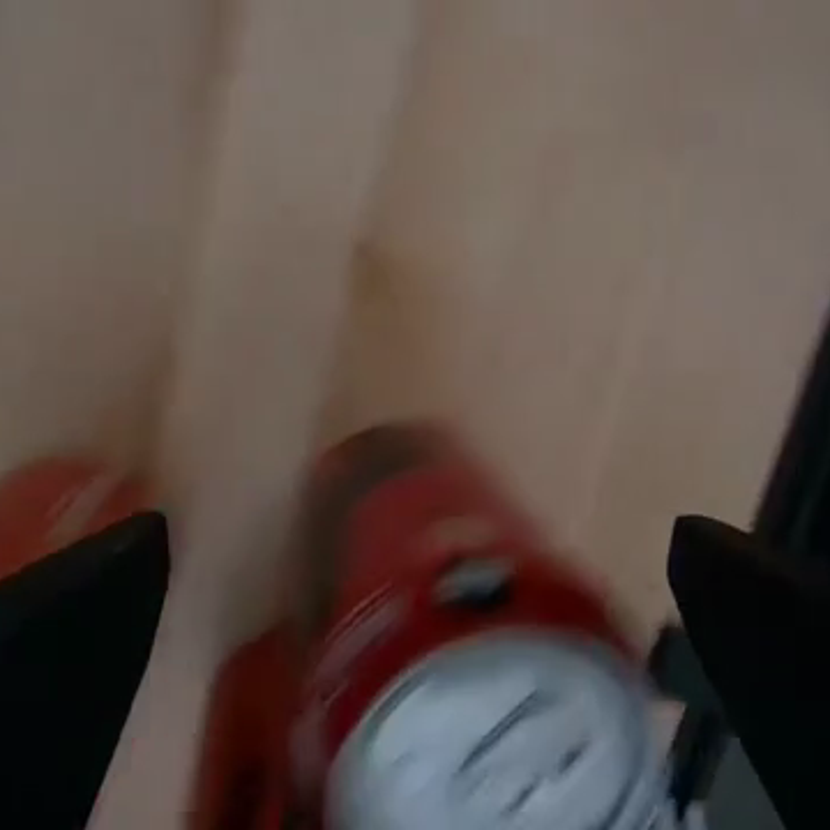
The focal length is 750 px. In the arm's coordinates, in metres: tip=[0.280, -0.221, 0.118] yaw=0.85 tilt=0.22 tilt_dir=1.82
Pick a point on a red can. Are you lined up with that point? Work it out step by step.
Red can: pixel (457, 635)
Spot straight below the gripper: (341, 415)
Offset right in the picture ≈ 0.007 m
Offset up in the picture ≈ -0.019 m
Picture right, in the arm's axes = (cos(yaw), sin(yaw)) = (cos(0.85), sin(0.85)) = (0.660, 0.751)
Picture up, in the arm's axes = (-sin(yaw), cos(yaw)) = (-0.751, 0.660)
Move = offset right × picture right + offset up × picture up = 0.007 × (0.660, 0.751) + (-0.019) × (-0.751, 0.660) = (0.019, -0.007) m
New position = tip + move = (0.280, -0.221) + (0.019, -0.007) = (0.299, -0.228) m
Distance to move = √(0.019² + (-0.007)²) = 0.02025 m
Lined up (within 0.02 m)? 0.02025 ≥ 0.02, so no
